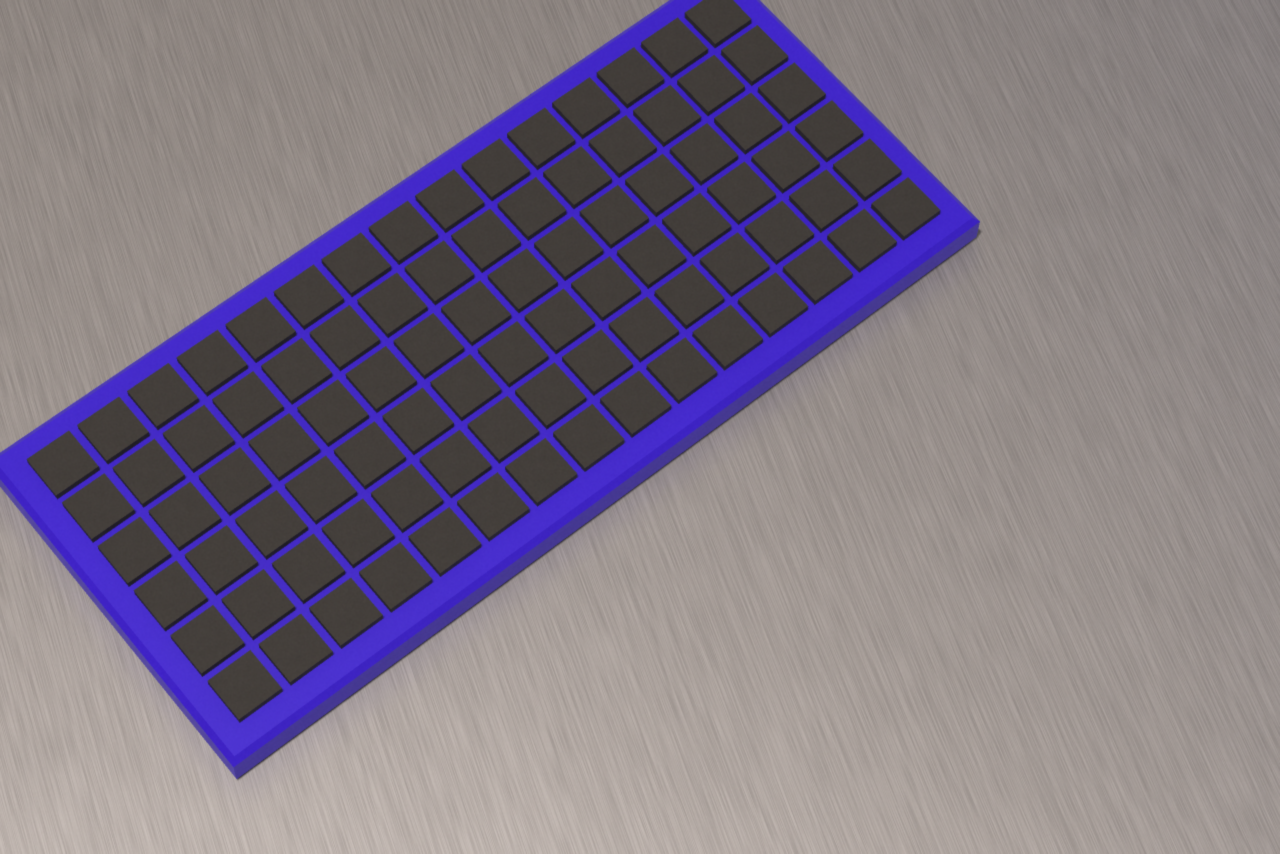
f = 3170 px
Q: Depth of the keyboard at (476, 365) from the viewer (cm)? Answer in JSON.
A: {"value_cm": 100.1}
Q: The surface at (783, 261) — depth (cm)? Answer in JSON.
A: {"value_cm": 102.4}
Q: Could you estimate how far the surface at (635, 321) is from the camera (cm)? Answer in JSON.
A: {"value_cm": 101.0}
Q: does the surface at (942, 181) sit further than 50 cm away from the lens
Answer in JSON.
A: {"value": true}
